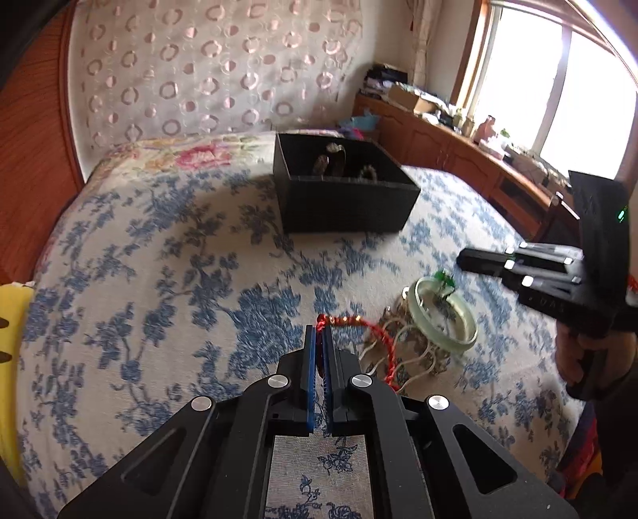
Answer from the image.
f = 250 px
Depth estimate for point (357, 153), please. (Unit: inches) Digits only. 11.3
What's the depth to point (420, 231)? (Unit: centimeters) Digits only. 26.0
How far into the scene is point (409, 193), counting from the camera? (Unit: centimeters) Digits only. 20.9
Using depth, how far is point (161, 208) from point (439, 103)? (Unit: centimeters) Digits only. 190.0
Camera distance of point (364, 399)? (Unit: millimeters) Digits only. 69
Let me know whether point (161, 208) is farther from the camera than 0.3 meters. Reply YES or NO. NO
